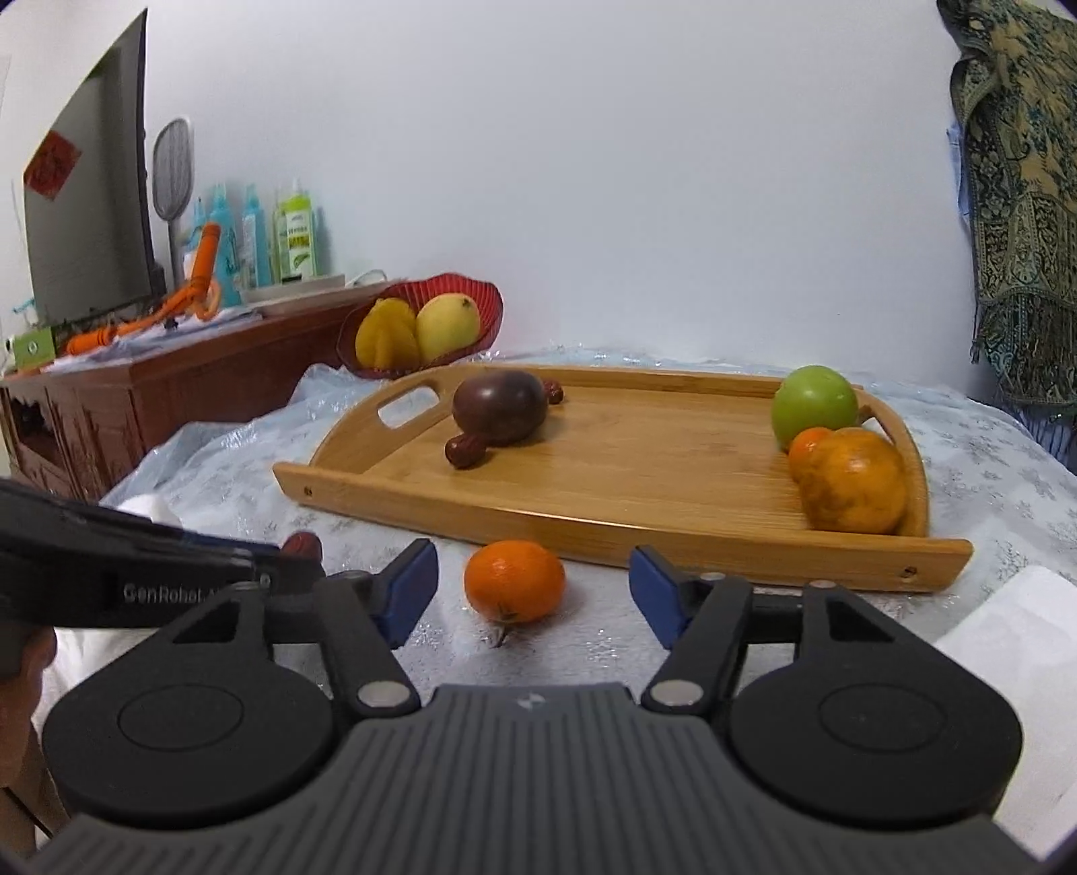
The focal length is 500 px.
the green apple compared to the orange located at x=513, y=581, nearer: the orange
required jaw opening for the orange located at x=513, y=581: 4.0cm
